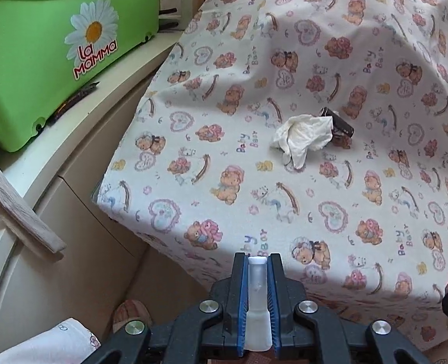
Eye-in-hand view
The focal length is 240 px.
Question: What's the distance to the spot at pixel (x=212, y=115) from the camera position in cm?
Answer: 30.1 cm

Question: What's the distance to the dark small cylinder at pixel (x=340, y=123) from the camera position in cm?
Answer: 25.7 cm

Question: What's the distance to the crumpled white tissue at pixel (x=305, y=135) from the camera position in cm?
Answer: 25.8 cm

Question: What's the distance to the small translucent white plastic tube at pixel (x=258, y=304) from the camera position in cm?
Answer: 11.0 cm

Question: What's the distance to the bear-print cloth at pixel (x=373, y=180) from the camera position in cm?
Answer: 24.6 cm

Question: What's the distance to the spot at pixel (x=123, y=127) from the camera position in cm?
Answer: 37.5 cm

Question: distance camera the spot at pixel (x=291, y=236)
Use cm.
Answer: 20.7 cm

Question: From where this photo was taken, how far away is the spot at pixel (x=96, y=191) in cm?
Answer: 24.0 cm

